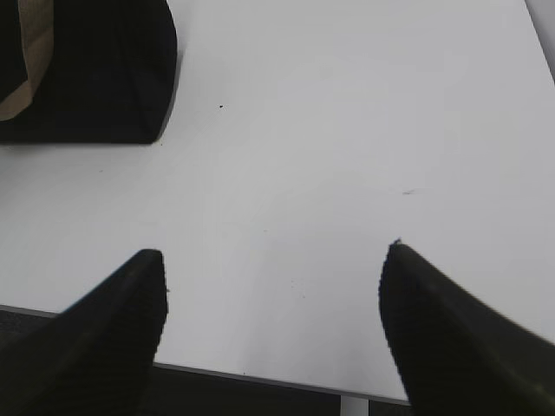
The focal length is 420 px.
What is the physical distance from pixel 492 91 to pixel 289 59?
0.766 ft

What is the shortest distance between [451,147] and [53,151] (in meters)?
0.399

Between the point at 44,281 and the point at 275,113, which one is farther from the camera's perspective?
the point at 275,113

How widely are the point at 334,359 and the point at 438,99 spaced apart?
1.001 feet

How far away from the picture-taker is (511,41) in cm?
53.0

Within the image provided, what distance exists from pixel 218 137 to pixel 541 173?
1.063 ft

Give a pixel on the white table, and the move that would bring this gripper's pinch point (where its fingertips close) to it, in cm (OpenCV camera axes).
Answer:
(347, 130), offset (7.2, -9.0, 32.5)

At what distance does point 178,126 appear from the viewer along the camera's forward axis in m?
0.443

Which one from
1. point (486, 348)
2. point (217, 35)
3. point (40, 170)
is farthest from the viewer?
point (217, 35)

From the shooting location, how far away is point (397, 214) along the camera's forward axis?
394 mm

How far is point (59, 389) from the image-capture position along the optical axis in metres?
0.064

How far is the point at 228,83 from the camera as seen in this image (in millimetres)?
478

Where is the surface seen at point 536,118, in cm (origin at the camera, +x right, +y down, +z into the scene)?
(27.7, -8.0, 46.3)

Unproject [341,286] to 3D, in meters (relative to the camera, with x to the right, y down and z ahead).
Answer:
(0.052, 0.079, 0.356)

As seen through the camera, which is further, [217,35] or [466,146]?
[217,35]

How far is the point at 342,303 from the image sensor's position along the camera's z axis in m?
0.348

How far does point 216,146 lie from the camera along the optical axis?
0.431 metres

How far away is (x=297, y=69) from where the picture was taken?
49.3 centimetres
